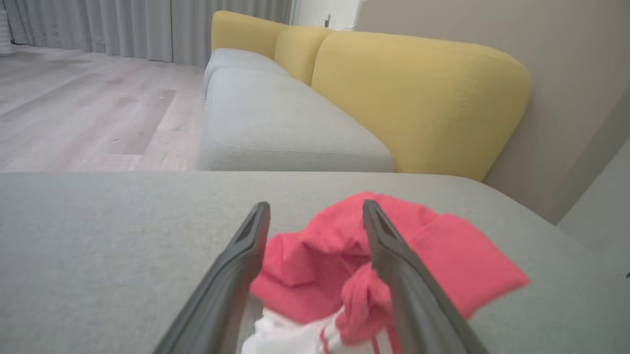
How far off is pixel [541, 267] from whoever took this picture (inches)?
approx. 13.2 in

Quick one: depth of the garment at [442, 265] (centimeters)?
approx. 14.8 cm

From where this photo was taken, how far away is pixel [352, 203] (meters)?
approx. 0.185 m

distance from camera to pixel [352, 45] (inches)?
approx. 45.2 in

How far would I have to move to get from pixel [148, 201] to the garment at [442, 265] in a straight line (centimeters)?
approx. 31.1 cm

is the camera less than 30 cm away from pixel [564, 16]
no

